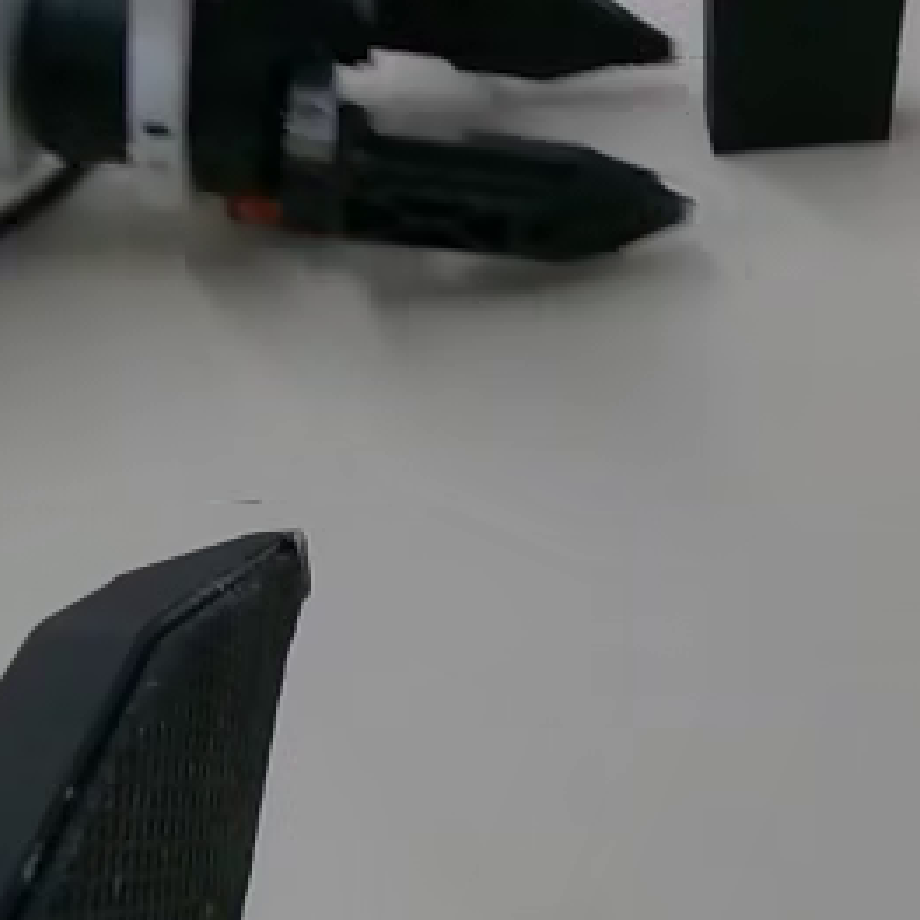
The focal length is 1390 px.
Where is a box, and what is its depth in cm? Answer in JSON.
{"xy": [806, 26], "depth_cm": 31.9}
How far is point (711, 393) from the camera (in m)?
0.292
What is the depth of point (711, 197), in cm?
33.7
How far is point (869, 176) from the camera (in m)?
0.342
